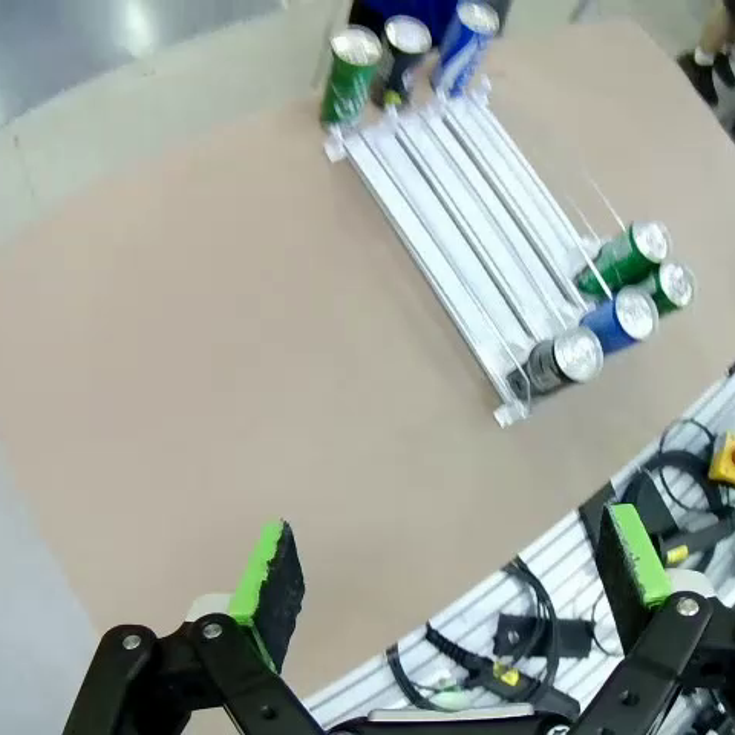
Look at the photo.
Is the Pepsi can @ (627, 320) narrow enough to grasp if the fingers open to 20 mm?
nope
If the Pepsi can @ (627, 320) had to go to where the green can @ (671, 284) is, what would the move be in the camera's left/right, up/down and forward/back directions?
right: 62 mm, up: 44 mm and forward: 23 mm
